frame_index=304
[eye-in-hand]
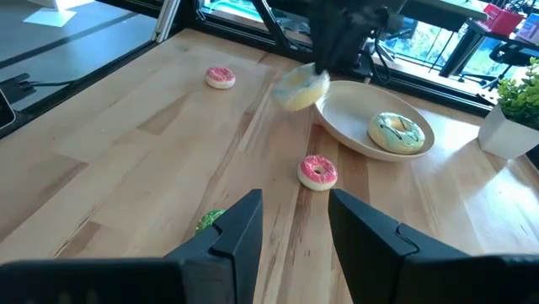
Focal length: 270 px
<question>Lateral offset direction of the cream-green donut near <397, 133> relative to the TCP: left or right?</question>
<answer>In the photo, the cream-green donut near <397, 133> is found to the right of the gripper.</answer>
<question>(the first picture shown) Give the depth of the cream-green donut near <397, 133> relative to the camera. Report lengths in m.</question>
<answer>The camera is separated from the cream-green donut near <397, 133> by 0.390 meters.</answer>
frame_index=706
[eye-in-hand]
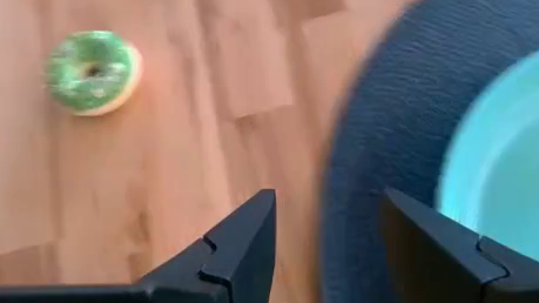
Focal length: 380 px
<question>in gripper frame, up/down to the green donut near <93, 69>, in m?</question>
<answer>For the arm to point straight at the green donut near <93, 69>, its up/down shift in the gripper's own frame is 0.018 meters up.</answer>
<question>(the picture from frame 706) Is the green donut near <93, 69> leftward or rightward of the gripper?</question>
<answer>Horizontally, the green donut near <93, 69> is offset from the gripper to the left.</answer>
